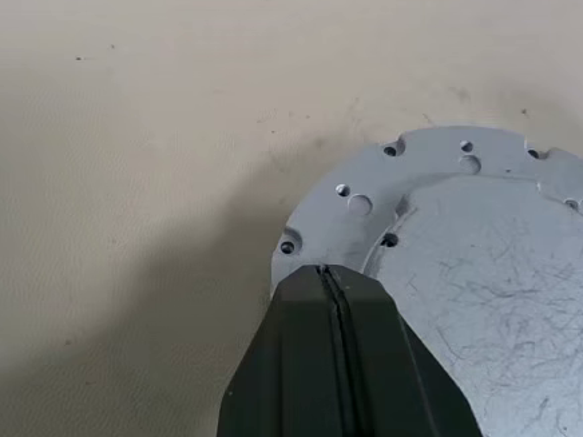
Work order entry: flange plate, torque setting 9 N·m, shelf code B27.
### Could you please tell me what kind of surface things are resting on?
A plain cream or beige surface

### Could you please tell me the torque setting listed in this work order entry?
9 N·m

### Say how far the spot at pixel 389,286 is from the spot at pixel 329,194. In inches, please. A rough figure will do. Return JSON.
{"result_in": 1}

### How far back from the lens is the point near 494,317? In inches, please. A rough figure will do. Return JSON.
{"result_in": 4}

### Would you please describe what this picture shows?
A dark gripper is positioned at the edge of a round, silver-grey metal-looking part with small holes around its rim and a scratched, raised middle, lying on a pale surface.

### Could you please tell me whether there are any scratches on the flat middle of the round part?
Yes, the flat middle has many scratch marks on it.

